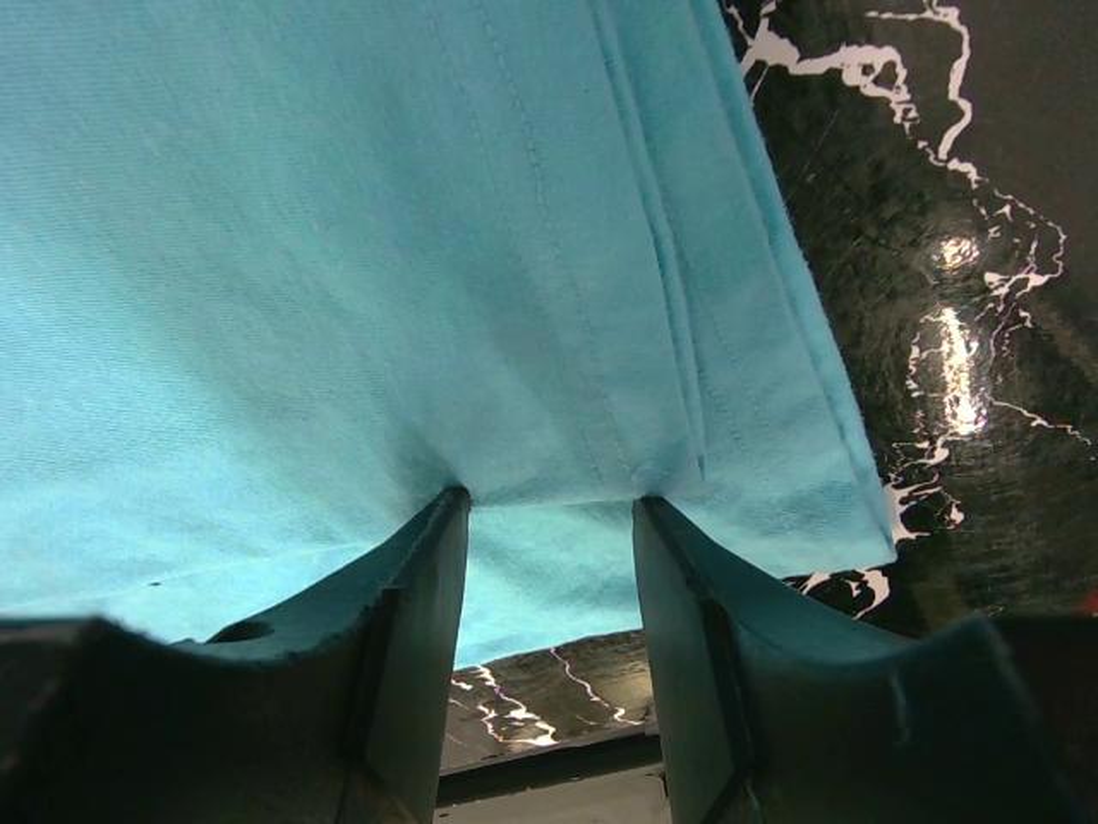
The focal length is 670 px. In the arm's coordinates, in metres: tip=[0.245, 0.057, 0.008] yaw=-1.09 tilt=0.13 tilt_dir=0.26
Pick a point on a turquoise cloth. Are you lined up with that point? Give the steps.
Turquoise cloth: at (345, 258)
Where the gripper would land: (547, 506)
Error right in the picture ~ -0.030 m
Error up in the picture ~ 0.064 m
Picture right, in the arm's axes = (cos(yaw), sin(yaw)) = (cos(-1.09), sin(-1.09)) = (0.462, -0.887)
Picture up, in the arm's axes = (-sin(yaw), cos(yaw)) = (0.887, 0.462)
Move = error right * picture right + error up * picture up = -0.030 * (0.462, -0.887) + 0.064 * (0.887, 0.462) = (0.043, 0.056) m
New position = tip + move = (0.245, 0.057) + (0.043, 0.056) = (0.288, 0.113) m
Distance to move = sqrt(0.043**2 + 0.056**2) = 0.071 m
Lined up (within 0.02 m)? 0.071 >= 0.02, so no
